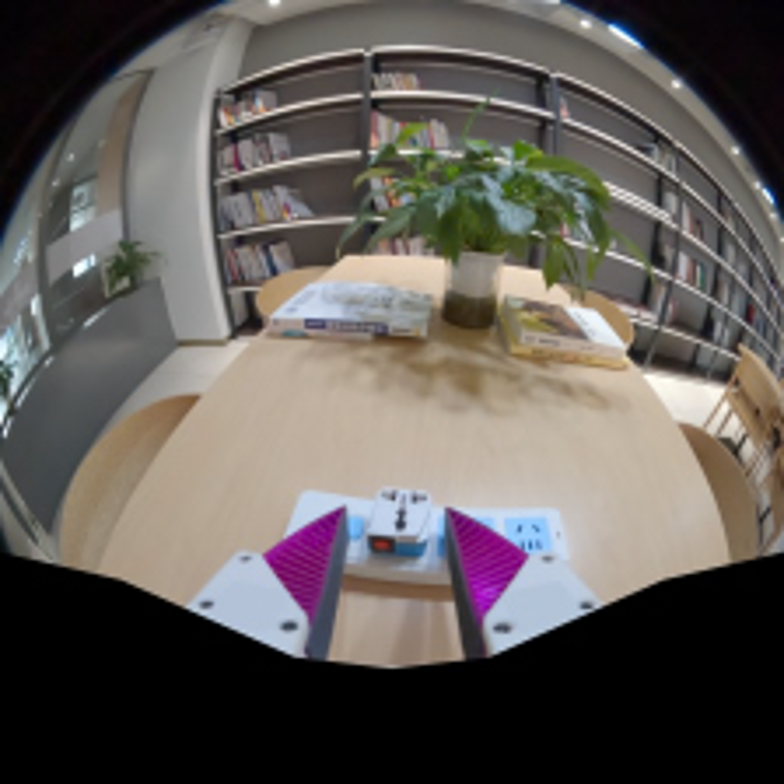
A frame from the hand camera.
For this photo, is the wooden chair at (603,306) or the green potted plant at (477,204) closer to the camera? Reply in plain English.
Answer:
That would be the green potted plant.
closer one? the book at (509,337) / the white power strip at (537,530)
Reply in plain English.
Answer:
I'd say the white power strip.
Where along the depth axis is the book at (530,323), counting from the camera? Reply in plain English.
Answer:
It's about 43.2 cm away.
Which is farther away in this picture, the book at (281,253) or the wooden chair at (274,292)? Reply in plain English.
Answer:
Probably the book.
